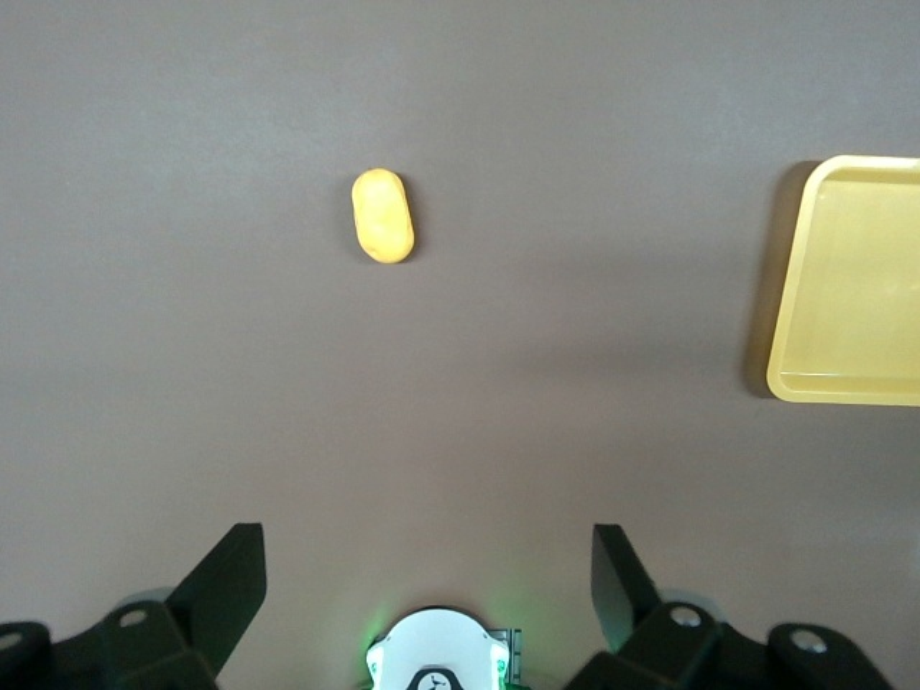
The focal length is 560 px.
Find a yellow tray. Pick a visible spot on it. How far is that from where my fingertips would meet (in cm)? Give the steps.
Where the fingertips would meet: pixel (429, 561), depth ≈ 16.4 cm
Yellow tray: pixel (848, 324), depth ≈ 61.2 cm
Forward = object depth - fingertip depth = 61.2 - 16.4 = 44.8 cm
Right of the fingertips ≈ 43.6 cm
Down from the fingertips ≈ -9.2 cm
Total distance = sqrt(forward^2 + right^2 + down^2) = sqrt(44.8^2 + 43.6^2 + (-9.2)^2) = 63.2 cm
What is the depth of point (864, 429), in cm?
64.1
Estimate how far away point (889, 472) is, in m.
0.654
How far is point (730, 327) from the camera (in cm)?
61.2
